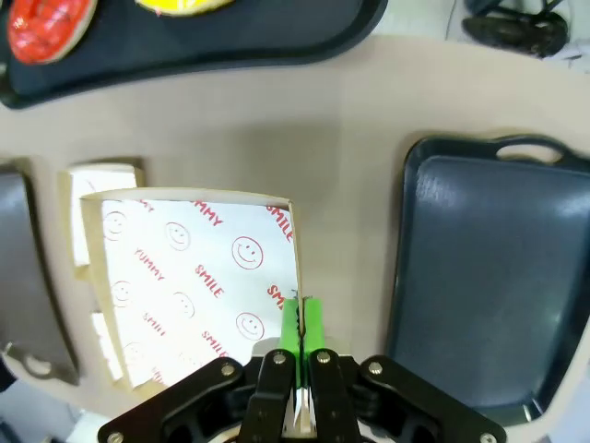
What's the z-distance of point <359, 233> from the camera?
341mm

What's the z-distance of point <514, 126> from the camera?
287mm

What's the z-distance of point <499, 300> from the camera?
336mm

What's the z-distance of point <394, 354> from the camera?
368mm

What's the z-distance of point <495, 221> from the camera?
313mm

What's the z-distance of point <484, 284> from the camera?
333mm

how far away is point <29, 251> from the camera in this shot
408mm

